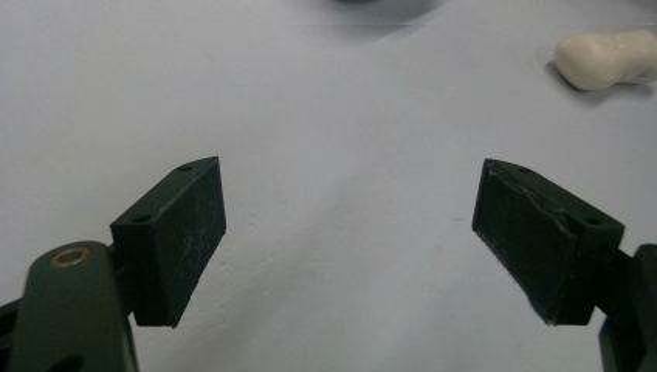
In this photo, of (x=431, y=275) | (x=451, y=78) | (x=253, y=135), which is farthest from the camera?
(x=451, y=78)

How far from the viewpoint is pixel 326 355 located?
0.443 feet

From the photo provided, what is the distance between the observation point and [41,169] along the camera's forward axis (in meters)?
0.156

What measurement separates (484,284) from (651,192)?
0.152 m

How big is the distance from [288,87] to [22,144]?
140 mm

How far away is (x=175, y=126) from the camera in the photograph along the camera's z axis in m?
0.183

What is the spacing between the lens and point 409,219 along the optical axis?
6.96 inches

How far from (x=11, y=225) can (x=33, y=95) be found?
0.257 feet

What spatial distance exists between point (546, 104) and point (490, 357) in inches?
7.64

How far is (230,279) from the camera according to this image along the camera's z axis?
14.5cm

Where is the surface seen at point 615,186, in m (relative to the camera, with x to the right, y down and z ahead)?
(0.186, 0.000, 0.216)

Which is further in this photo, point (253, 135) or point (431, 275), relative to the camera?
point (253, 135)

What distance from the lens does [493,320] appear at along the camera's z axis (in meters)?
0.155

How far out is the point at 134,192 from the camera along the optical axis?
15.9cm

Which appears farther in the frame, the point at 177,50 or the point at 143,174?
the point at 177,50

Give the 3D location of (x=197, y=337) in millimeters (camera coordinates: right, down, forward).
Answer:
(-51, 59, 131)

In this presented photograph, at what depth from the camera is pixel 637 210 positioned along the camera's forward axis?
0.208 meters
